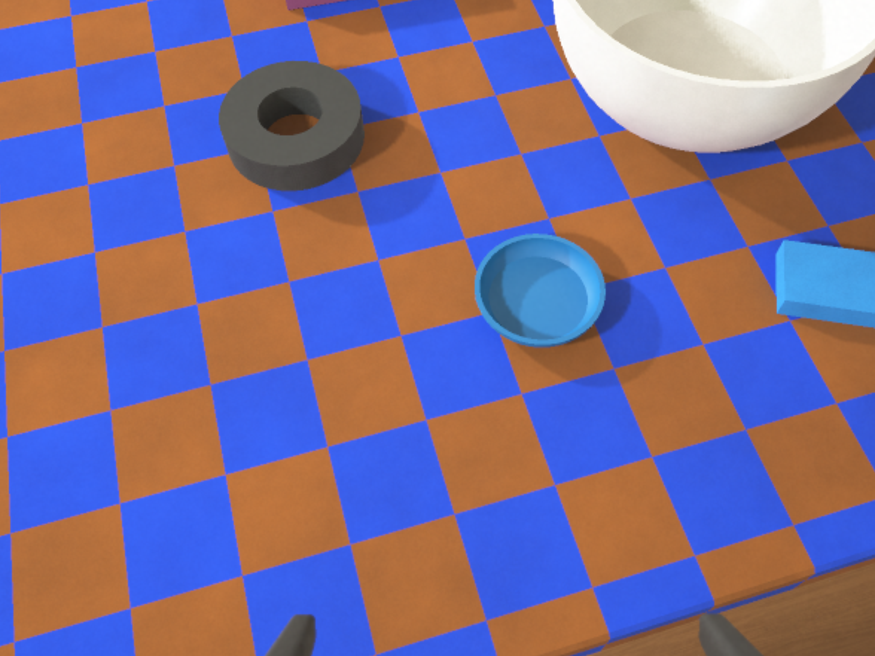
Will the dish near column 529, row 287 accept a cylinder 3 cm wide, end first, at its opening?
Yes.
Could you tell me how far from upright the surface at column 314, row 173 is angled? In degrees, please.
Approximately 0 degrees.
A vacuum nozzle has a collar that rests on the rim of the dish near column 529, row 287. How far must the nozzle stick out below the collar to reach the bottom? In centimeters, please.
Approximately 1 cm.
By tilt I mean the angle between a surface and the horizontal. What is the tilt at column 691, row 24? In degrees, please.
Approximately 0 degrees.
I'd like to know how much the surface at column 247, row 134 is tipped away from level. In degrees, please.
Approximately 0 degrees.
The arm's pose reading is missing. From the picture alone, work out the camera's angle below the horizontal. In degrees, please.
Approximately 60 degrees.
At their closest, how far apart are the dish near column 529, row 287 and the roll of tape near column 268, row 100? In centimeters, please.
Approximately 9 cm.
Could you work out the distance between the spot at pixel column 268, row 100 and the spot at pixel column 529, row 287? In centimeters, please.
Approximately 16 cm.
